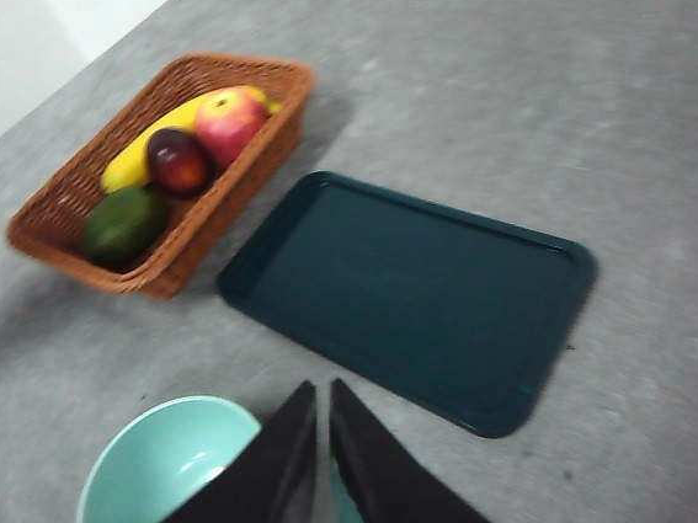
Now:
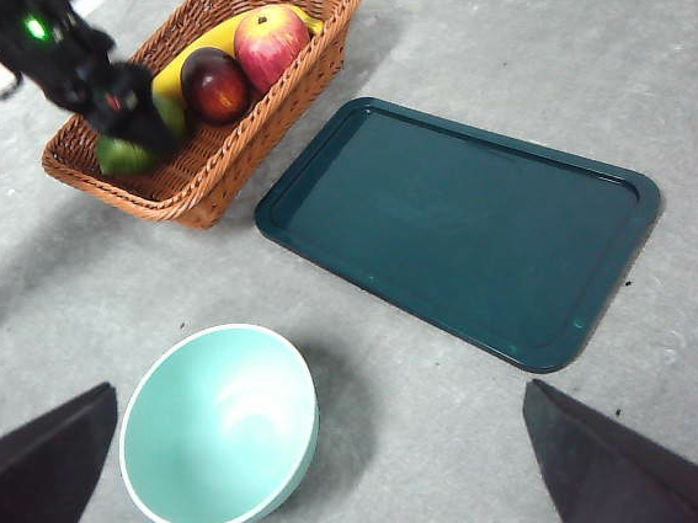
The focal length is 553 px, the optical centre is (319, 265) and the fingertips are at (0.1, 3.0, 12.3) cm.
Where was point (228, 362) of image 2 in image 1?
[188, 434]
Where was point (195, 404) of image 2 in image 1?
[155, 478]
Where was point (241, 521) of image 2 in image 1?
out of view
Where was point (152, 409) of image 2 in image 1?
[111, 484]
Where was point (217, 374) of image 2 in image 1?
[177, 447]
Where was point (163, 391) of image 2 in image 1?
[122, 466]
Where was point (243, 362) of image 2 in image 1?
[203, 433]
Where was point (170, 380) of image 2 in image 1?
[129, 454]
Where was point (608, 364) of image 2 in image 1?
[556, 428]
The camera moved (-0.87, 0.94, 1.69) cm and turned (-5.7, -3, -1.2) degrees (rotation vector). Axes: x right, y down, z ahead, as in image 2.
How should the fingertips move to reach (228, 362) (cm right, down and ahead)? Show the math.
In image 1: (188, 434)
Lens distortion: small, but the point shifts too little to triangulate reliably
Estimated depth ≈ 36.8 cm
Right of the camera = (x − centre x) × depth / focal length = (228 − 319) × 36.8 / 553 = -6.1 cm
Down from the camera = (y − centre y) × depth / focal length = (362 − 265) × 36.8 / 553 = 6.5 cm
Offset = (right, down, depth) − fingertips = (-6.1, 6.5, 36.8) − (0.1, 3.0, 12.3) = (-6.2, 3.5, 24.5) cm
Between the fingers? no
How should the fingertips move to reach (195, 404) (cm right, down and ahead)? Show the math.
In image 1: (155, 478)
Lens distortion: small
Without the rotation = (155, 478) rotated by (5.7, 3, 1.2) degrees = (187, 412)
Parallax in x = 187 − 195 = -8 px, too small to triangulate
Estimated depth ≈ 36.7 cm
Right of the camera = (x − centre x) × depth / focal length = (195 − 319) × 36.7 / 553 = -8.2 cm
Down from the camera = (y − centre y) × depth / focal length = (404 − 265) × 36.7 / 553 = 9.2 cm
Offset = (right, down, depth) − fingertips = (-8.2, 9.2, 36.7) − (0.1, 3.0, 12.3) = (-8.3, 6.2, 24.4) cm
Between the fingers? no
